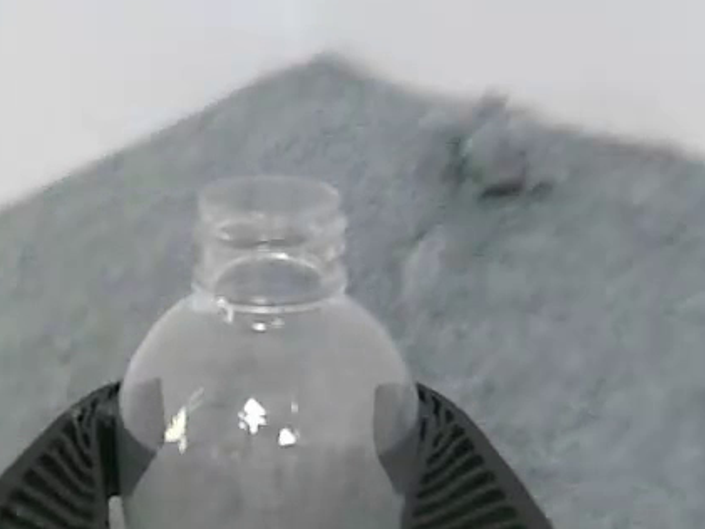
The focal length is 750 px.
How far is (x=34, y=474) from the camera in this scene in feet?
0.32

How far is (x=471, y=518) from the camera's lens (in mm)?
97

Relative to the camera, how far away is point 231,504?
4.13 inches

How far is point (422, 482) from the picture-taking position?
0.350 feet

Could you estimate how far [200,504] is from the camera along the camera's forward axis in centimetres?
10.5

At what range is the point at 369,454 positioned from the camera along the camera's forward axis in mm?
109

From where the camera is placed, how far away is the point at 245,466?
0.340 ft

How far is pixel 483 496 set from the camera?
100 millimetres

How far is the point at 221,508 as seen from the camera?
105 millimetres
